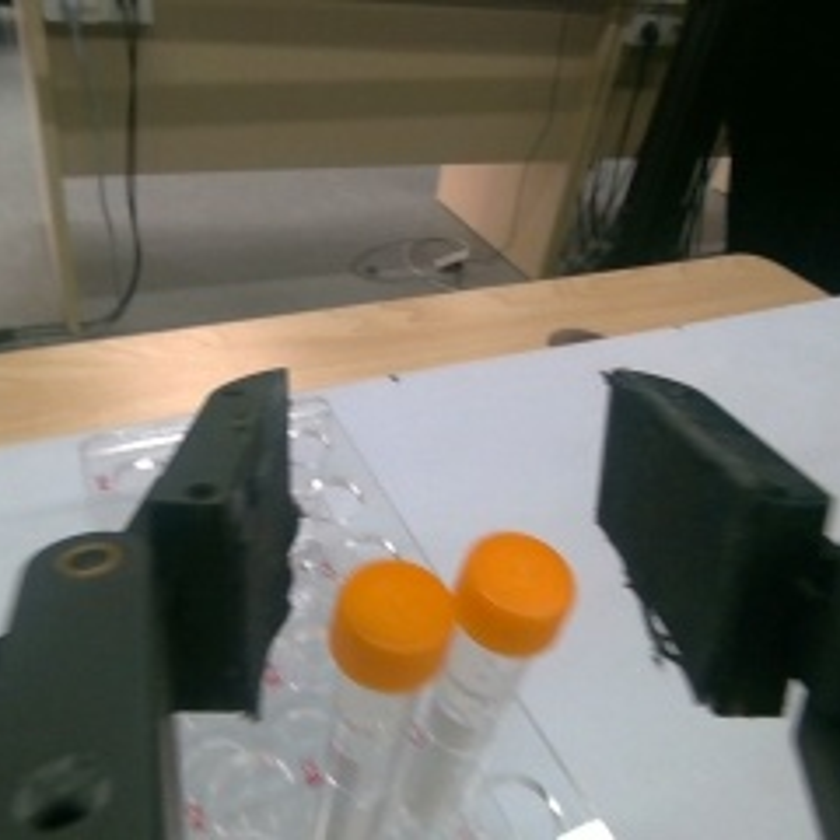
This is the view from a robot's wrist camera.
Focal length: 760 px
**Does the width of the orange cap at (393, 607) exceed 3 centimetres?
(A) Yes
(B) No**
(B) No

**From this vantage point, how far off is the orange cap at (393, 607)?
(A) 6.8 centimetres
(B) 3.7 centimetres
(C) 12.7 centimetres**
(C) 12.7 centimetres

